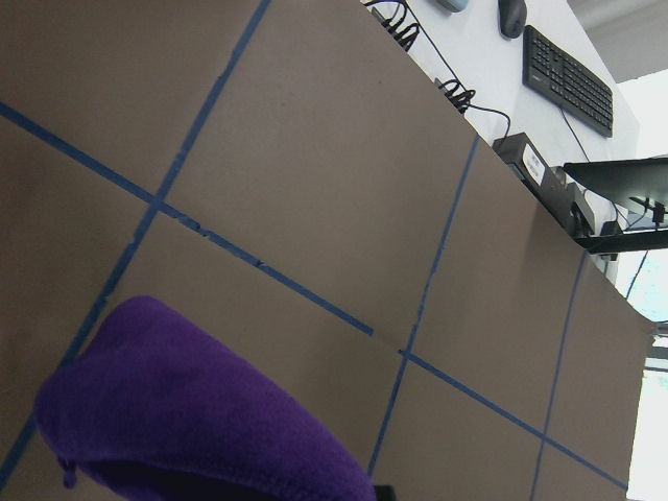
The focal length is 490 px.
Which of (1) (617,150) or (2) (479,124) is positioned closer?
(2) (479,124)

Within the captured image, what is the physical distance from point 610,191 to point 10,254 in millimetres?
1040

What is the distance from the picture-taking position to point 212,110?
1.724 feet

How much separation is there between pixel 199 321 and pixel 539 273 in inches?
26.61

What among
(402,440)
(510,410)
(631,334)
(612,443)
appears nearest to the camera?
(402,440)

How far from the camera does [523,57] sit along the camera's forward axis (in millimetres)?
1124

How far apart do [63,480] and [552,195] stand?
1003 millimetres

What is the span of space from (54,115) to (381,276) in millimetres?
422

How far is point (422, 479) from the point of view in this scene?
69.5cm

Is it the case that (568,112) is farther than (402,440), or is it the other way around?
(568,112)

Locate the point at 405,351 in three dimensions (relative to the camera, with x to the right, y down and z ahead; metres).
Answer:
(0.101, 0.139, 0.689)

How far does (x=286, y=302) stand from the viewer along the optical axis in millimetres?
570

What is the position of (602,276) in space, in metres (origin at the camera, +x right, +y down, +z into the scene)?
(0.606, 0.051, 1.095)

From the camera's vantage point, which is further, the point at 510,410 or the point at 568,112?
the point at 568,112

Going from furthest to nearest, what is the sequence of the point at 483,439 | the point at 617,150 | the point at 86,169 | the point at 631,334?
the point at 617,150
the point at 631,334
the point at 483,439
the point at 86,169

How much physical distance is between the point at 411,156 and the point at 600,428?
0.77 metres

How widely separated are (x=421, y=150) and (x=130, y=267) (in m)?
0.46

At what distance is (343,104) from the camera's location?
0.64m

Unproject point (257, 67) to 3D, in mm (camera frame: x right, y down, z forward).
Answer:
(-89, -216, 563)

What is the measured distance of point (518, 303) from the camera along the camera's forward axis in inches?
34.43

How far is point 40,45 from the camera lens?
16.76 inches

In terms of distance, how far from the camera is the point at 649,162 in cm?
84.1

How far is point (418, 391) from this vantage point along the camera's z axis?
2.296 ft
